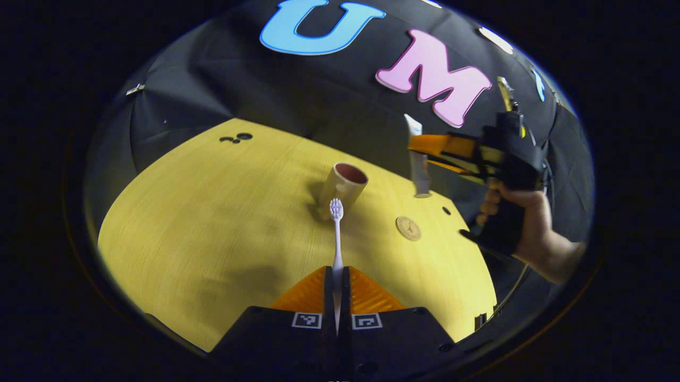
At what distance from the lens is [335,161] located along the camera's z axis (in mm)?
570

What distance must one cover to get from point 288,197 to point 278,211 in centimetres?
5.4

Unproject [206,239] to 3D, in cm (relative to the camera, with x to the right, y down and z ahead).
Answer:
(-20.9, 7.9, 19.8)

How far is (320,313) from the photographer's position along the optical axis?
2.50 inches

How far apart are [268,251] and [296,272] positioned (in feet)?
0.195

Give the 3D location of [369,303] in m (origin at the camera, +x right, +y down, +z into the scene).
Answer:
(0.017, 0.072, 0.080)

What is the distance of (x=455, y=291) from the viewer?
30.0 cm

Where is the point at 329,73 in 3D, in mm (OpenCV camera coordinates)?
(-28, -391, 365)

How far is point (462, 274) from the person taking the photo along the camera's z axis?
1.203ft

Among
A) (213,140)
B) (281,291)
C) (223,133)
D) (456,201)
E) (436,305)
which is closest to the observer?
(281,291)

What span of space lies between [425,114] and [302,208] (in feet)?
1.598

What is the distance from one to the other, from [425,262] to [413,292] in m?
0.115

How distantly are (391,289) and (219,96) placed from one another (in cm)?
83.2

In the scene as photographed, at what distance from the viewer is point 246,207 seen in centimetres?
28.5

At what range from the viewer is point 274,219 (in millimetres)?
293

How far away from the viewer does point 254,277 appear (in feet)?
0.638

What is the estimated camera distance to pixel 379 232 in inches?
15.15

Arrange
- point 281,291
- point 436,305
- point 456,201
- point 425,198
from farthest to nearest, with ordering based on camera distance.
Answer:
point 456,201
point 425,198
point 436,305
point 281,291

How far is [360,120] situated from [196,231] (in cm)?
54.6

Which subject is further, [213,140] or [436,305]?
[213,140]

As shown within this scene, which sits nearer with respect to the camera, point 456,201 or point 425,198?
point 425,198

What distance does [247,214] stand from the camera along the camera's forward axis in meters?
0.274

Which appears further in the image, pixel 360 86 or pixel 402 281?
pixel 360 86
